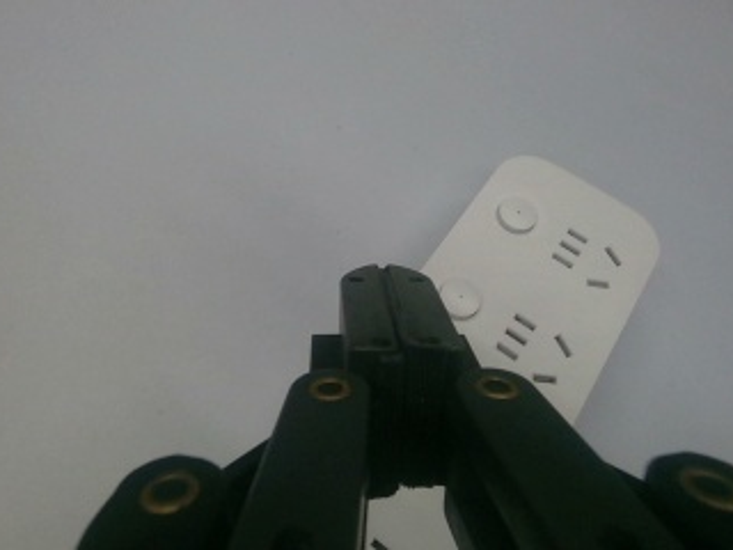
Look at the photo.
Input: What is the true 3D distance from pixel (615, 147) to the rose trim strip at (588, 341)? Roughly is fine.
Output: The camera can't see the rose trim strip from here.
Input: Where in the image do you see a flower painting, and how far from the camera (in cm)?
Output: This photo doesn't show any flower painting.
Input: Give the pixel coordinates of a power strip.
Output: (557, 280)
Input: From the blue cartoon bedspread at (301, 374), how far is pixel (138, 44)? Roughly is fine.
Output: I can't spot any blue cartoon bedspread.
